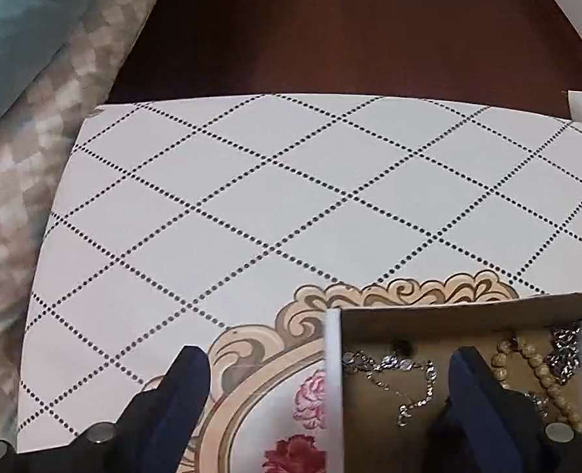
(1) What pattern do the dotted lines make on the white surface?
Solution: A diamond lattice
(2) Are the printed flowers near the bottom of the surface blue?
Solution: No, the printed flowers are red and pink.
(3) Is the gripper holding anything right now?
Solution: No, nothing is visibly held between the gripper's fingers.
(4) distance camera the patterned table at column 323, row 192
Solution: It's 269 millimeters away.
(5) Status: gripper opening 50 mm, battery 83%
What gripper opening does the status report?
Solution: 50 mm
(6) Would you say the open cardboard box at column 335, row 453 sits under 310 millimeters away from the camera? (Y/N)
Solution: Y.
